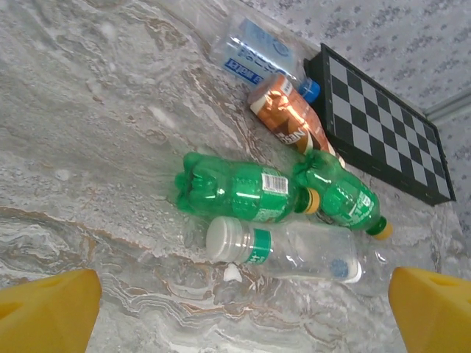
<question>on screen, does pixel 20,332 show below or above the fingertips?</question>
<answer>Below.</answer>
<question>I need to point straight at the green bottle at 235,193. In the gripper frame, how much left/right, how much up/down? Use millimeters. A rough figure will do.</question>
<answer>6 mm to the left, 54 mm down.</answer>
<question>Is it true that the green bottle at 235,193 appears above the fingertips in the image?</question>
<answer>Yes.</answer>
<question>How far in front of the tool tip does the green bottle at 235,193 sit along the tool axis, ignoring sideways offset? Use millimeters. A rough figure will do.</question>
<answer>Roughly 160 mm.</answer>
